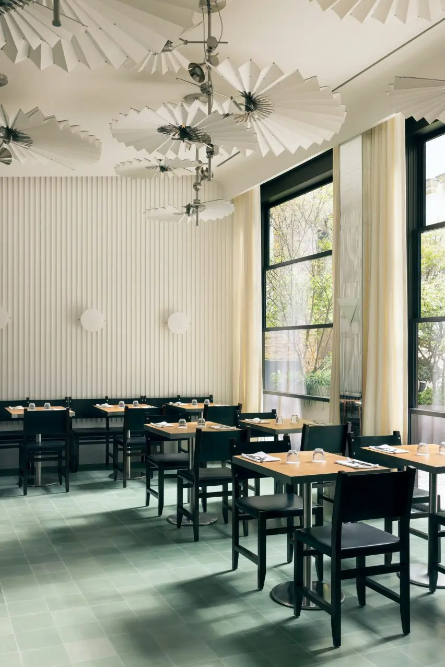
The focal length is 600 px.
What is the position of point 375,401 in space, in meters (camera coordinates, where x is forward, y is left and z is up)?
(5.67, -1.45, -0.65)

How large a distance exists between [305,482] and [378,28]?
345 centimetres

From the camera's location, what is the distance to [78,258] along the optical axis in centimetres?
835

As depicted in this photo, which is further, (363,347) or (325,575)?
(363,347)

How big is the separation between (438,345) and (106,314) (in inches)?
185

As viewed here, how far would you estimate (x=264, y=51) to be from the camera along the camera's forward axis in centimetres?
494

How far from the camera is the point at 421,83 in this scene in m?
3.42

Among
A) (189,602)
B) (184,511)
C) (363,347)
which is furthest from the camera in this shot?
(363,347)

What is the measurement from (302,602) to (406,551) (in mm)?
719

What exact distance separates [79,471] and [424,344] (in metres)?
4.55

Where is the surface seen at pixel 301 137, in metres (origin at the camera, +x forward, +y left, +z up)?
(3.93, -0.51, 1.28)

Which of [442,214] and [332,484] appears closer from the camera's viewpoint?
[332,484]

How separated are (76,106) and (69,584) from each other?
14.6ft

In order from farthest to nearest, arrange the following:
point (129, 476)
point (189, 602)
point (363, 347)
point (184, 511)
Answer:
point (129, 476) > point (363, 347) > point (184, 511) > point (189, 602)

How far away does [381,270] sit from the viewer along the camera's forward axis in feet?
18.5

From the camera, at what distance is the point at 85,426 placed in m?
8.23

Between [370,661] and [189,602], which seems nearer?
[370,661]

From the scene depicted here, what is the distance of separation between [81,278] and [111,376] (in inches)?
56.3

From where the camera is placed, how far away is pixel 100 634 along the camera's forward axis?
10.1 ft

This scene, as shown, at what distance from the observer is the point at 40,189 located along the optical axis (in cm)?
820

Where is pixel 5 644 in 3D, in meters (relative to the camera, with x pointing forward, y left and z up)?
(2.97, 1.07, -1.53)

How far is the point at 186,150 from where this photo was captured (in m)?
4.19

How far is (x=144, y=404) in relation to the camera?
8.15 meters
